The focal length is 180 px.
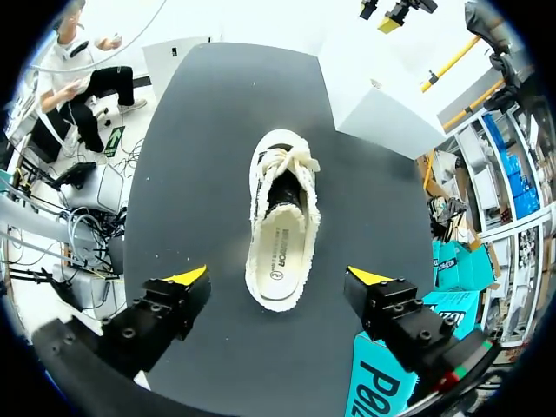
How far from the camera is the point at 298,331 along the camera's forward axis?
0.235 m

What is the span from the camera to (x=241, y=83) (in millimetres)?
340

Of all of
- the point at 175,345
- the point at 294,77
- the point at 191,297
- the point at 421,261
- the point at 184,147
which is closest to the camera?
the point at 191,297

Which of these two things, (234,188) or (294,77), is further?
(294,77)

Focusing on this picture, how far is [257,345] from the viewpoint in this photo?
0.215 m

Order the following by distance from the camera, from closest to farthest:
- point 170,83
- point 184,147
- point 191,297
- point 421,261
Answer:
point 191,297 < point 184,147 < point 170,83 < point 421,261

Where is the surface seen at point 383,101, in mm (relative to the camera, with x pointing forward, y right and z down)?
(256, 194, -196)

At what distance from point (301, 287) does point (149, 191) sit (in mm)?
265

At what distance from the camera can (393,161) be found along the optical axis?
1.291 feet

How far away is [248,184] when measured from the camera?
11.02 inches

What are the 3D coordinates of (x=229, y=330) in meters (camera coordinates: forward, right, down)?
(0.213, -0.071, 0.178)

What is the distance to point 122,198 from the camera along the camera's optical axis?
0.762 metres

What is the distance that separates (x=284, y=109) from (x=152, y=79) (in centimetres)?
117.0

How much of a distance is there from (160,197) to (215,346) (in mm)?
241

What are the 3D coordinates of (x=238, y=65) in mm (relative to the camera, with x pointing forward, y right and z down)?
(360, -105, -366)

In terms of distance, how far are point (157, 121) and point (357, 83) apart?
396 millimetres

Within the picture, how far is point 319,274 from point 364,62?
41.2 cm

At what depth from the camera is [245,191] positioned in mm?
276

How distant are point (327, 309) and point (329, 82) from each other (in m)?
0.511

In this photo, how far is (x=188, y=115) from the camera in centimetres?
28.9

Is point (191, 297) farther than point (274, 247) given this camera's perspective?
No

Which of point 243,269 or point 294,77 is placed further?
point 294,77

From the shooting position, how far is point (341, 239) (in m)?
0.296
